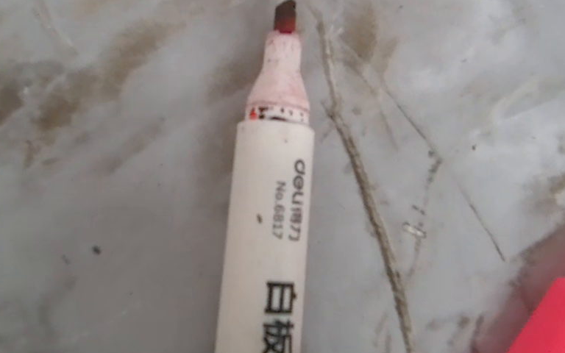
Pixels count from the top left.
The z-distance from the camera to the point at (70, 215) is 9.8 cm.
As far as I can tell, the white pen at pixel (263, 283) is 9.1 cm from the camera.
The distance from the camera to the point at (119, 273) is 10.0 cm.
The point at (282, 229) appears at a camera distance of 9.3 cm.
